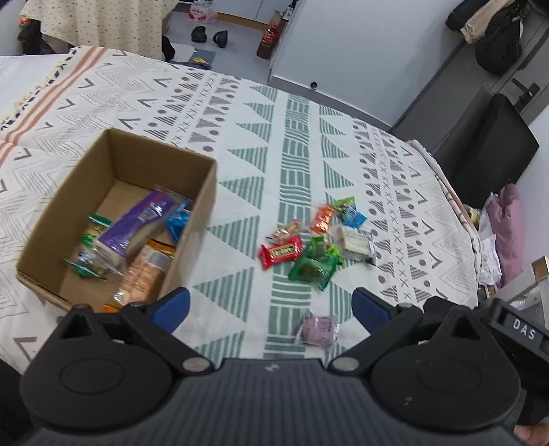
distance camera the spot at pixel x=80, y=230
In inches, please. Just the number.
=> 10.0
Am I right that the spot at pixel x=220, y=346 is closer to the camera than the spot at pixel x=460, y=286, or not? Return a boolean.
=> true
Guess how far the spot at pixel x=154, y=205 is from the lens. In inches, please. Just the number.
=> 11.0
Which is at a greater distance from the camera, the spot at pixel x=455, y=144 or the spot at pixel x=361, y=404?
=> spot at pixel x=455, y=144
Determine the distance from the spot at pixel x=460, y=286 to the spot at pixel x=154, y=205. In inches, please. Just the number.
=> 23.5
